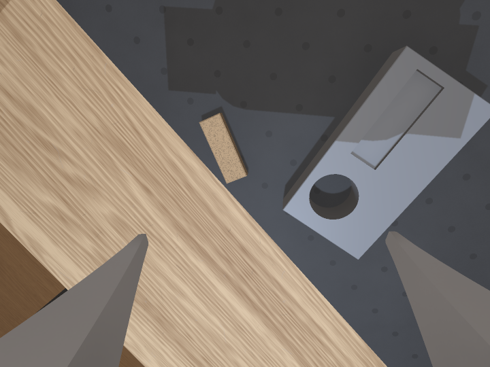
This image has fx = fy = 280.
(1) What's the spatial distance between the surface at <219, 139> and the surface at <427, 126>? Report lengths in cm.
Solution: 14.3 centimeters
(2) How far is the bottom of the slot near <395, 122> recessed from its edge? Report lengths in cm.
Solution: 0.3 centimeters
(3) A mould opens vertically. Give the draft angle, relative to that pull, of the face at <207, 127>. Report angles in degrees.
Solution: 90°
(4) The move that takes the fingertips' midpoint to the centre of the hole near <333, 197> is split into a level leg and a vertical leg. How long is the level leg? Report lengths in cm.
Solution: 4.3 centimeters
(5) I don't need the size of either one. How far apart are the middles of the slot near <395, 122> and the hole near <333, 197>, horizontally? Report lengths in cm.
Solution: 6.4 centimeters
